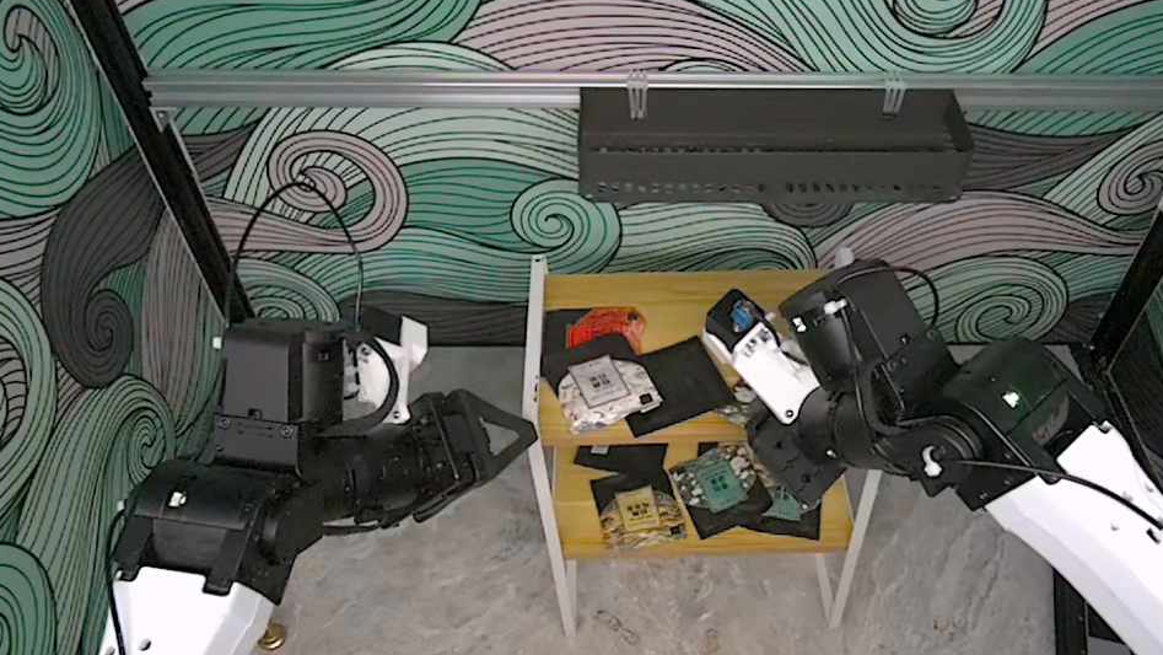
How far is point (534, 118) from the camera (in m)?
1.027
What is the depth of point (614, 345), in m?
0.769
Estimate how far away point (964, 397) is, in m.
0.452
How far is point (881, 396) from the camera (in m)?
0.513
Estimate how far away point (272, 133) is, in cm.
103.3
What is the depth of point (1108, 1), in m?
0.919
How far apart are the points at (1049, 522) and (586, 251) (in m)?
0.817
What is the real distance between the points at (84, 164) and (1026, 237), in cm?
109.4
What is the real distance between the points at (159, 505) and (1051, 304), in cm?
114.7
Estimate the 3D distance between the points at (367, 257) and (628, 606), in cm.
56.1
